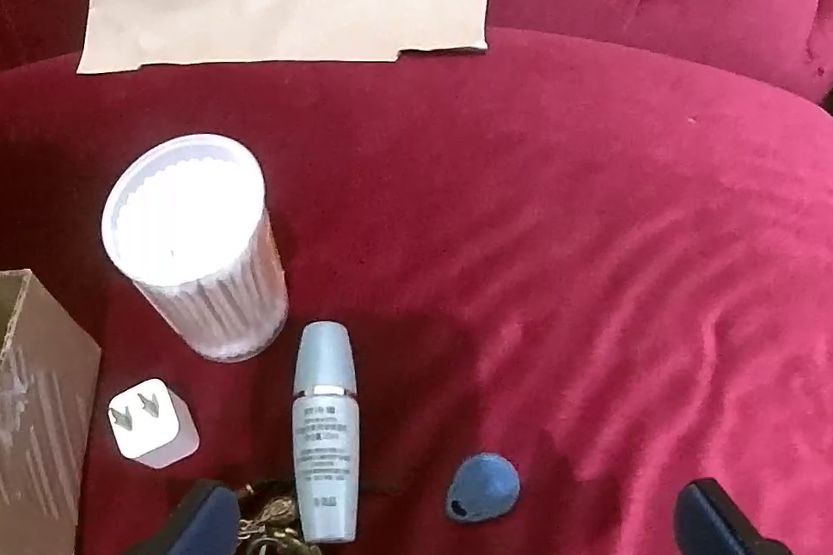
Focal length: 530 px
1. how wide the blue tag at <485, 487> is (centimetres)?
Roughly 3.0 centimetres
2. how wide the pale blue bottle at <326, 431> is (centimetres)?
Roughly 2.6 centimetres
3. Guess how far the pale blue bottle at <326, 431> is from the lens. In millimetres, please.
Roughly 188 millimetres
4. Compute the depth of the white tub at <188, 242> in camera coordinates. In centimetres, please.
Roughly 15.4 centimetres
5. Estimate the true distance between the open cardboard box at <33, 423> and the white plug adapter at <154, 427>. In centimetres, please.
Roughly 5.0 centimetres
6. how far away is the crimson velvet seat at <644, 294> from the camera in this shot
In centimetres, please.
Roughly 26.1 centimetres
